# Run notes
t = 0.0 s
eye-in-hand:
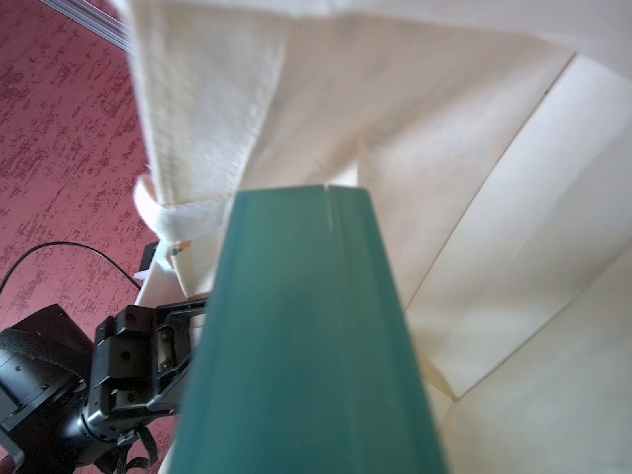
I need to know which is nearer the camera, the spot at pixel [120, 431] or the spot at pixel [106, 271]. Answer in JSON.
{"value": "spot at pixel [120, 431]"}
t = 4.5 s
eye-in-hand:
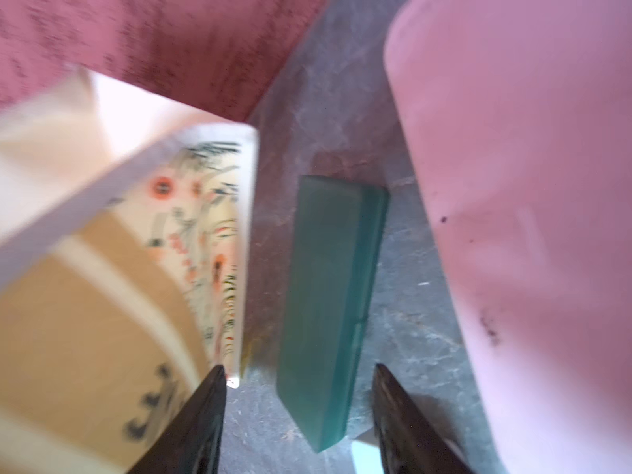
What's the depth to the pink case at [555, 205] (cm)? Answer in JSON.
{"value_cm": 9.4}
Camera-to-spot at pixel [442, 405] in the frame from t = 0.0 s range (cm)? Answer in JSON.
{"value_cm": 9.0}
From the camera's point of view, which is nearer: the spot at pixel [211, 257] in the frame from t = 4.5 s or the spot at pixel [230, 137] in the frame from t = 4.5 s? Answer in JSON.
{"value": "spot at pixel [230, 137] in the frame from t = 4.5 s"}
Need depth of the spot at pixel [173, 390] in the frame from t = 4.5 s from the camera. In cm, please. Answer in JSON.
{"value_cm": 13.3}
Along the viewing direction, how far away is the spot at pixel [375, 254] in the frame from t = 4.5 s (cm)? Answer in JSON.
{"value_cm": 18.1}
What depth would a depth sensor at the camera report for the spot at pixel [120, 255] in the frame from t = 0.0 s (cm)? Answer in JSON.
{"value_cm": 51.0}
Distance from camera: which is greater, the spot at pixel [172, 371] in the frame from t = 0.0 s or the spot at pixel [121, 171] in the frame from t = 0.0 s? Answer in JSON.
{"value": "spot at pixel [121, 171] in the frame from t = 0.0 s"}
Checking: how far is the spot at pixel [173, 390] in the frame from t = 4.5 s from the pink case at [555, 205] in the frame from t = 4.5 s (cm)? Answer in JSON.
{"value_cm": 17.8}
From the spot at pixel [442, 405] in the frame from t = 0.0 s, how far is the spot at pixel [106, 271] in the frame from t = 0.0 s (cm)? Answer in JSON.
{"value_cm": 61.5}
